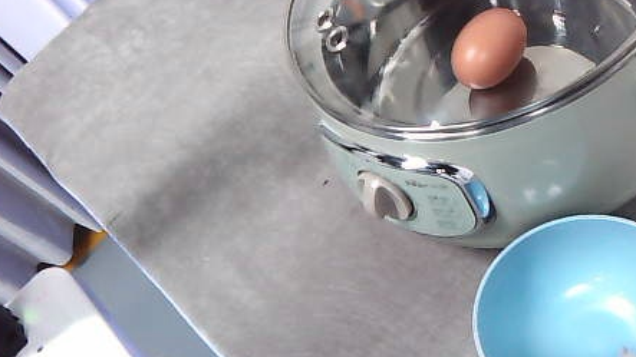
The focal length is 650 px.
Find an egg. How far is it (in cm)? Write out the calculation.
Position in the image: (487, 52)
Opposite edges: (469, 87), (508, 8)
Size in the image = sqrt((508 - 469)^2 + (87 - 8)^2) = 88 px
True size: about 5.4 cm
Distance from the camera = focal length * true size / size in the image = 650 * 5.4 / 88 = 39.9 cm
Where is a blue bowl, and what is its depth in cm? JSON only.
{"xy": [586, 288], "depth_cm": 39.4}
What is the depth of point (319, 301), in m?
0.472
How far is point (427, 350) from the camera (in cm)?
42.5
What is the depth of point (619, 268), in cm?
38.0
